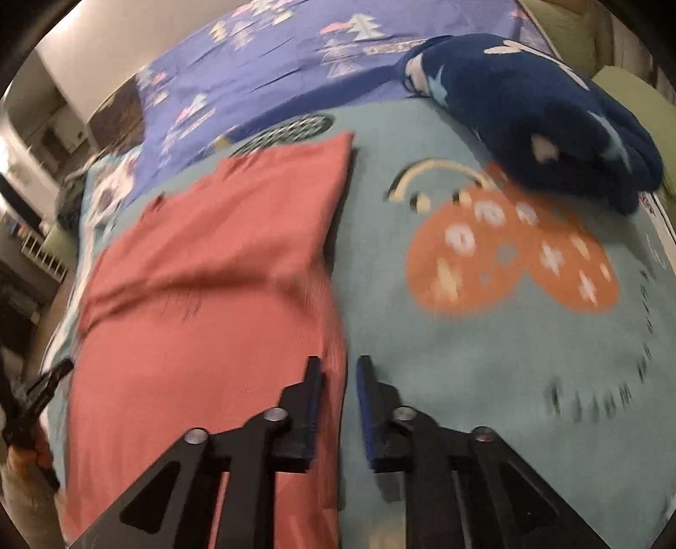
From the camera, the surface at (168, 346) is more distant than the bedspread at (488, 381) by 6.1 cm.
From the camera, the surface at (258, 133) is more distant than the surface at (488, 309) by 22.4 cm.
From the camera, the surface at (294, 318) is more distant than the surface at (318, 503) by 5.9 cm.
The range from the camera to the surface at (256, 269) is 15.6 cm.
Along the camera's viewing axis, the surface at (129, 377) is 15.1 cm out.
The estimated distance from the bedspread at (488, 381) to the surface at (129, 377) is 24.3 cm.
